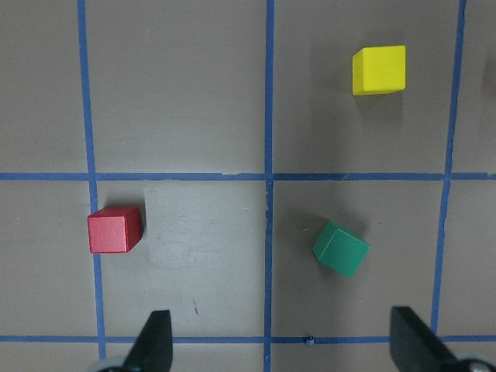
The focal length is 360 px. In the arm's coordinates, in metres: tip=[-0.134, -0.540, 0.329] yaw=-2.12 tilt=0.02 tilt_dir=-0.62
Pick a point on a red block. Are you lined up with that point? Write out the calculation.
Red block: at (114, 228)
Going straight down, the gripper lands at: (260, 206)
Error right in the picture ~ -0.182 m
Error up in the picture ~ -0.015 m
Picture right, in the arm's axes = (cos(yaw), sin(yaw)) = (cos(-2.12), sin(-2.12)) = (-0.522, -0.853)
Picture up, in the arm's axes = (-sin(yaw), cos(yaw)) = (0.853, -0.522)
Move = error right * picture right + error up * picture up = -0.182 * (-0.522, -0.853) + (-0.015) * (0.853, -0.522) = (0.082, 0.163) m
New position = tip + move = (-0.134, -0.540) + (0.082, 0.163) = (-0.052, -0.377) m
Length of the move = sqrt(0.082**2 + 0.163**2) = 0.182 m
Lined up (within 0.02 m)? 0.182 >= 0.02, so no
